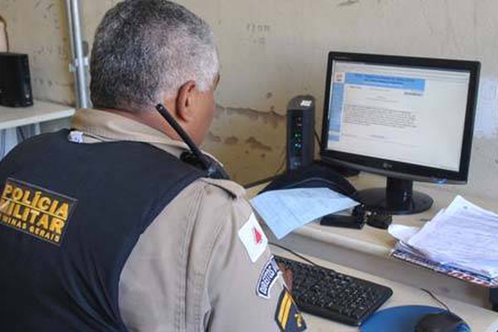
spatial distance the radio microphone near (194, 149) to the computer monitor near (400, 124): 88 centimeters
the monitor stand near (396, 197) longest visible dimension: 21 centimeters
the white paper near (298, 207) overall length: 27 centimeters
